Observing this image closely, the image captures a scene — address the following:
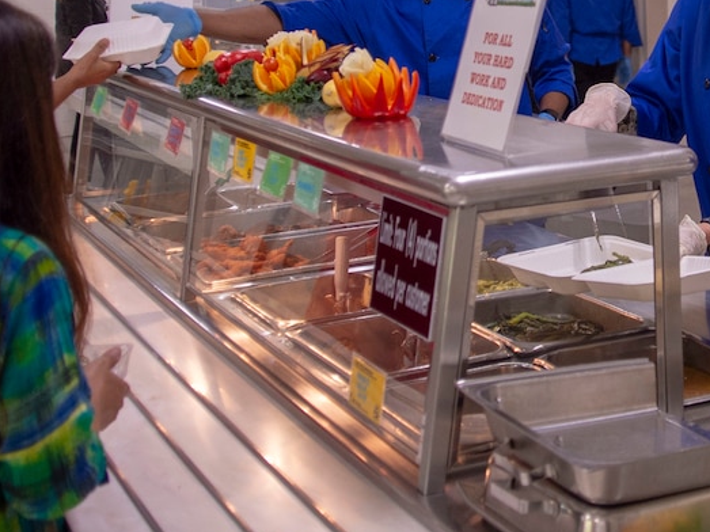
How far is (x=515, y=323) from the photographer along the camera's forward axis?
2.27 m

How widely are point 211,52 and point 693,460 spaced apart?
2.10m

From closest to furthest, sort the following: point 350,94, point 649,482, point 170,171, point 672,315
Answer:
1. point 649,482
2. point 672,315
3. point 350,94
4. point 170,171

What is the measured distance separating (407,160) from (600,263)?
0.46 m

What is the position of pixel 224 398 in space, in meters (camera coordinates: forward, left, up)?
(2.37, 0.22, -0.22)

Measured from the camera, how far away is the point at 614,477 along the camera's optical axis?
1.47m

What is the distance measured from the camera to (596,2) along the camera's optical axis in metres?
7.93

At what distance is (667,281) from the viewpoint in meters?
1.90

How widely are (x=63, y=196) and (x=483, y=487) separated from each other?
663 mm

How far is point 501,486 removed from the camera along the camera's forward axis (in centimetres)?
167

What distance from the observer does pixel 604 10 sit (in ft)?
26.1

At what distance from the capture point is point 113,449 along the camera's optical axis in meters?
2.20

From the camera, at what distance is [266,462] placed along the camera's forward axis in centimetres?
207

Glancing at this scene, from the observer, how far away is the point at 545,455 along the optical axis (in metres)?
1.57

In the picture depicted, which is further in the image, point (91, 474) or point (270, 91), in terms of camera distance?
point (270, 91)

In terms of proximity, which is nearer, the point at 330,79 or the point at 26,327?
the point at 26,327

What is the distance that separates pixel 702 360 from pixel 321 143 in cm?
73

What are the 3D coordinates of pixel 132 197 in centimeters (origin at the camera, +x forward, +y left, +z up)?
(384, 61, 19)

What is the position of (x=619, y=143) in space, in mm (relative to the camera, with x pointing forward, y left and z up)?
(2003, -398, 184)

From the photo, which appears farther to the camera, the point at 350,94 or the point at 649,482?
the point at 350,94

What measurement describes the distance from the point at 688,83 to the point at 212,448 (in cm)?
131

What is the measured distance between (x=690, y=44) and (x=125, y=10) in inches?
77.8

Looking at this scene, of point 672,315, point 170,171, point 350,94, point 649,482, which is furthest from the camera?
point 170,171
